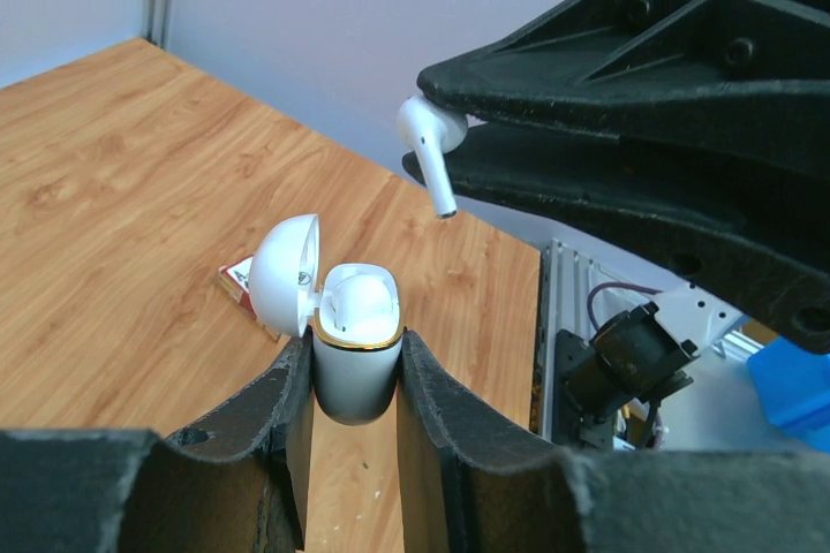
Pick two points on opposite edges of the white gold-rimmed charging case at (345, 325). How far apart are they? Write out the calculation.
True size ≈ 5.1 cm
Endpoints: (276, 226), (392, 393)
Apparent size = √((392 − 276)² + (393 − 226)²) = 203 px
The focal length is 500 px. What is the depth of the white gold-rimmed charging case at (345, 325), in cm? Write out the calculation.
Depth = focal length × true size ÷ apparent size = 500 × 5.1 ÷ 203 = 12.6 cm
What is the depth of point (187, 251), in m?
0.518
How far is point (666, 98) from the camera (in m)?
0.108
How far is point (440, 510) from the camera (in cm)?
6.8
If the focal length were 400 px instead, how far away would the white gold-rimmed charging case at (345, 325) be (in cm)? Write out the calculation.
Depth = focal length × true size ÷ apparent size = 400 × 5.1 ÷ 203 = 10.0 cm
